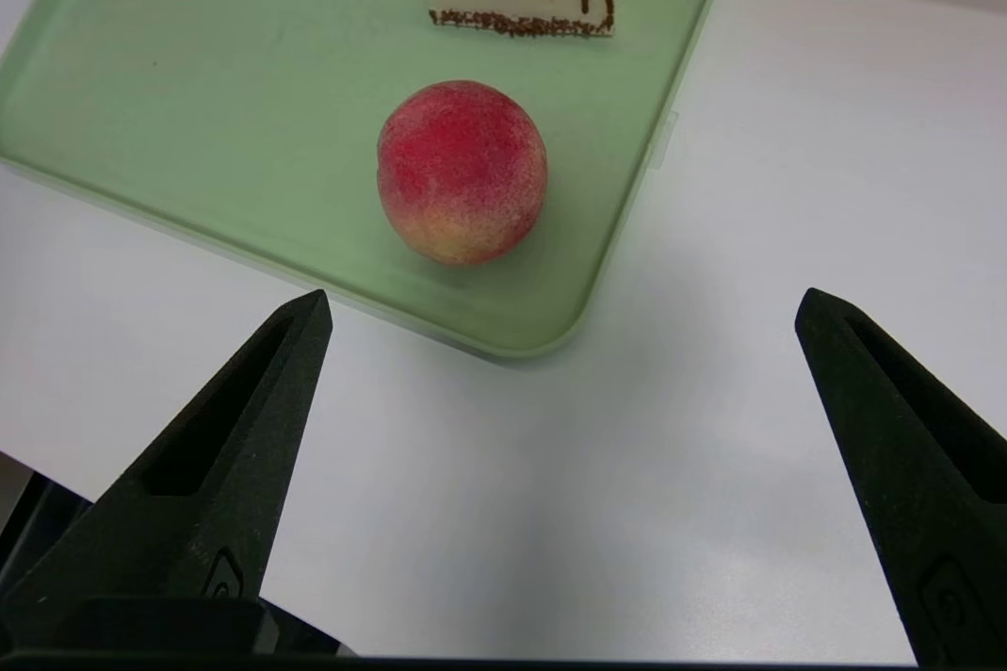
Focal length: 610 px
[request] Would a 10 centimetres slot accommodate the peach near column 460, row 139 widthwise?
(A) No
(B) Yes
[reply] B
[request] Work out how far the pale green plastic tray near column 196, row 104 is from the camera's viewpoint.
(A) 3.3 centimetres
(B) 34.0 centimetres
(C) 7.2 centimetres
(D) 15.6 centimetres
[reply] B
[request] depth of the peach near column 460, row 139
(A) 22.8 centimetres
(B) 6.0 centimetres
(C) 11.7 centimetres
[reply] A
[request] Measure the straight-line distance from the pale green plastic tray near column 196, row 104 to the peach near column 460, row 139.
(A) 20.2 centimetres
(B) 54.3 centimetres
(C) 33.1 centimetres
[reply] A
